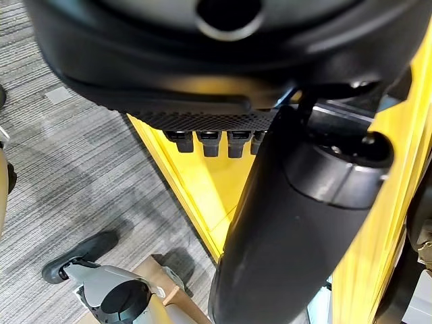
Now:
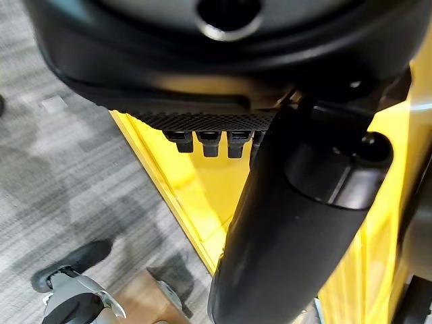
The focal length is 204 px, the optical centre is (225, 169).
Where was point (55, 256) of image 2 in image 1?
[64, 248]
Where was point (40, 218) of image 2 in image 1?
[47, 211]
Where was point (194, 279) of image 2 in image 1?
[195, 263]
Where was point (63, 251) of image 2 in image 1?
[72, 242]
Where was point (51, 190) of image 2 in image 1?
[58, 182]
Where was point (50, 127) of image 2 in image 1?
[54, 118]
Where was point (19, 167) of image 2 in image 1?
[25, 160]
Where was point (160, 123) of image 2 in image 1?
on the gripper
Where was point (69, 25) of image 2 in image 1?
on the gripper
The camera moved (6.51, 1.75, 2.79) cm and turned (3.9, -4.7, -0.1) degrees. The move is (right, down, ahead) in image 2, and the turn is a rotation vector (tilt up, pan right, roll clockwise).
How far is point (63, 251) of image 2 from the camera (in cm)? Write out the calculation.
Match in image 1: (72, 242)
Lens distortion: small
Without the rotation = (72, 242) rotated by (-3.9, 4.7, 0.1) degrees = (93, 253)
Parallax in x = 93 - 63 = 30 px
Pixels from centre = 93 - 225 = -132 px
Depth = (focal length * move right - pixels from centre * move ahead) / parallax = (204 * 6.51 - (-132) * 2.79) / 30 = (1328.04 - (-368.28)) / 30 = 1696.32 / 30 = 56.5 cm
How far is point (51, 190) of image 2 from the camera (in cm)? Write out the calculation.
Match in image 1: (58, 182)
Lens distortion: small
Without the rotation = (58, 182) rotated by (-3.9, 4.7, 0.1) degrees = (83, 195)
Parallax in x = 83 - 51 = 32 px
Pixels from centre = 83 - 225 = -142 px
Depth = (focal length * move right - pixels from centre * move ahead) / parallax = (204 * 6.51 - (-142) * 2.79) / 32 = (1328.04 - (-396.18)) / 32 = 1724.22 / 32 = 53.9 cm
